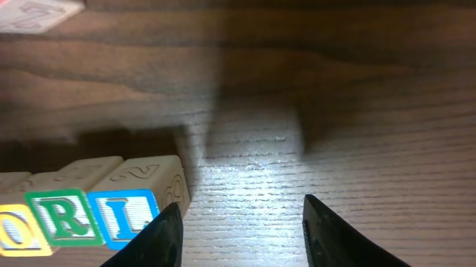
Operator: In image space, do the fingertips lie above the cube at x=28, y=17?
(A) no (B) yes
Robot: A
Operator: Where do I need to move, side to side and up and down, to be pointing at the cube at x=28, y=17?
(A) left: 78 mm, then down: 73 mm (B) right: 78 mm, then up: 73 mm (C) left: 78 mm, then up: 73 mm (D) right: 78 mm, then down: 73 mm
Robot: C
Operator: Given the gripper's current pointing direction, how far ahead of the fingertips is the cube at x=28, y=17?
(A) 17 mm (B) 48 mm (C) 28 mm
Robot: C
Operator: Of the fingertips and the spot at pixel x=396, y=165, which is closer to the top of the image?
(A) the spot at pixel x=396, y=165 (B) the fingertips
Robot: A
